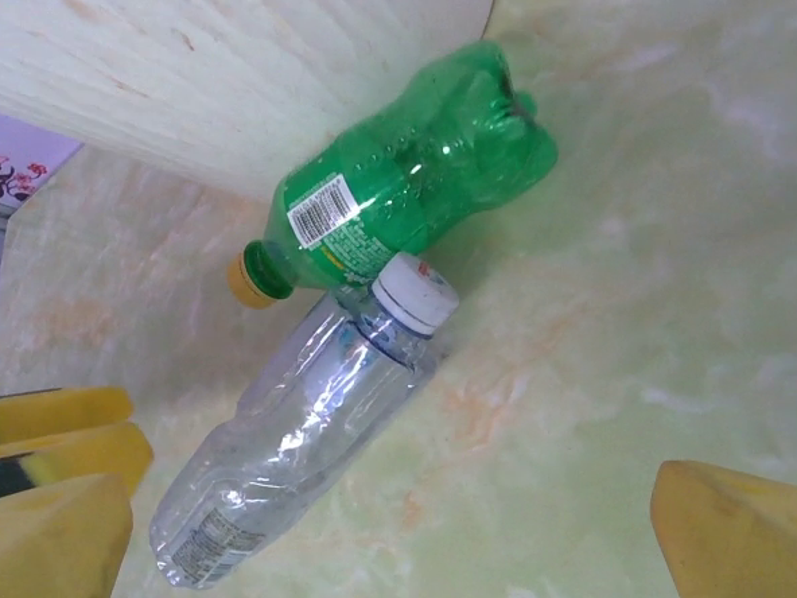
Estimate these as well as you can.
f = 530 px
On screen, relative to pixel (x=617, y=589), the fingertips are higher.
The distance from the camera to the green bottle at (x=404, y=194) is 20 cm.
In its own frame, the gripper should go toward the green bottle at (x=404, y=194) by 1 cm to the right and 2 cm up.
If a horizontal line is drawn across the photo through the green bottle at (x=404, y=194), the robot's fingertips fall below it.
